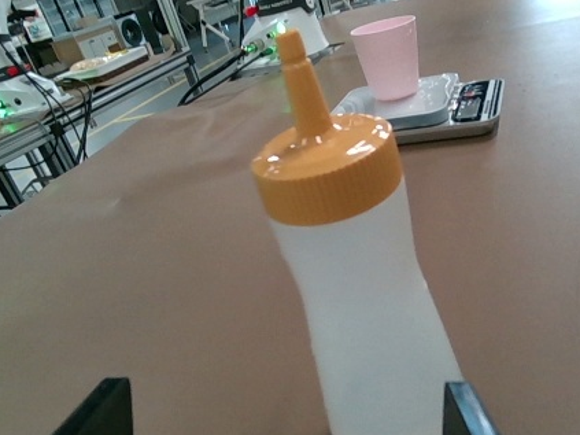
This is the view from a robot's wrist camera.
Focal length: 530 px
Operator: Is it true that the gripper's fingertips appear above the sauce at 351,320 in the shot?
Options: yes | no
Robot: no
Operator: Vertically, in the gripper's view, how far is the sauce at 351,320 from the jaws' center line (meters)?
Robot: up by 0.011 m
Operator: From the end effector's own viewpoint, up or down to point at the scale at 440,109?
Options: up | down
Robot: up
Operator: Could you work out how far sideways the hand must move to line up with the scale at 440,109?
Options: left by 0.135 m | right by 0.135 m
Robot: right by 0.135 m
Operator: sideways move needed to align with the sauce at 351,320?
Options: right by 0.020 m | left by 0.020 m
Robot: right by 0.020 m
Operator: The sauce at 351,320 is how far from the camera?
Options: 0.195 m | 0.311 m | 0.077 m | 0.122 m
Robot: 0.195 m
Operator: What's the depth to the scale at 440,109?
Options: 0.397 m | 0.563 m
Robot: 0.563 m
